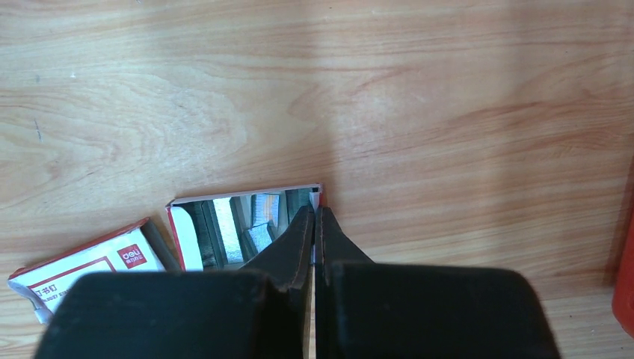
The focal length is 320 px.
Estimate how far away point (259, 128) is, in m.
0.140
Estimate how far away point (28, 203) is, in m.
0.144
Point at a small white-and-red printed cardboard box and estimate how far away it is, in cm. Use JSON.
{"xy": [131, 250], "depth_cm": 14.1}
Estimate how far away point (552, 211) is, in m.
0.160
